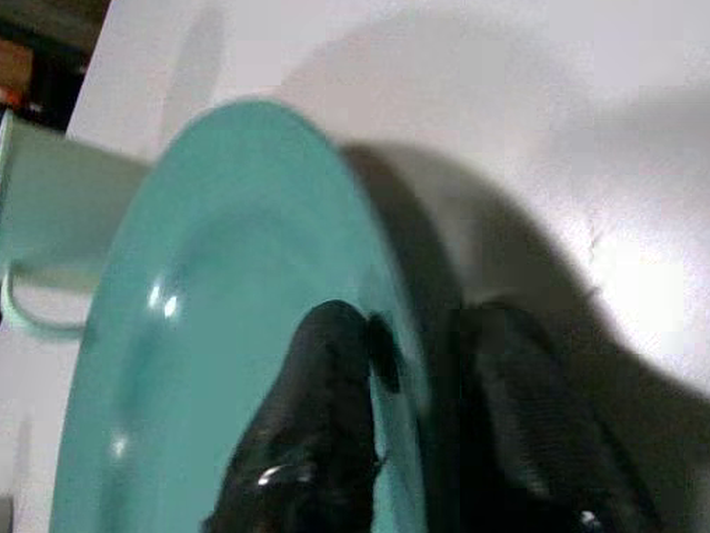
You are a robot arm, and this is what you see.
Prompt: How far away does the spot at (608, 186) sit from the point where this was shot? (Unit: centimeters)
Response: 8.9 centimeters

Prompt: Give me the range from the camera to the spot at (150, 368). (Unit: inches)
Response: 8.5 inches

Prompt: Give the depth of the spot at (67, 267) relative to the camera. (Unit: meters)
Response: 0.257 meters

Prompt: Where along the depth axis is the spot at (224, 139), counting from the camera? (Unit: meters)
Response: 0.161 meters

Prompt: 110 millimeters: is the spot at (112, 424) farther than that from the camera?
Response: yes

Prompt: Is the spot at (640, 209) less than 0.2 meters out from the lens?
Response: yes

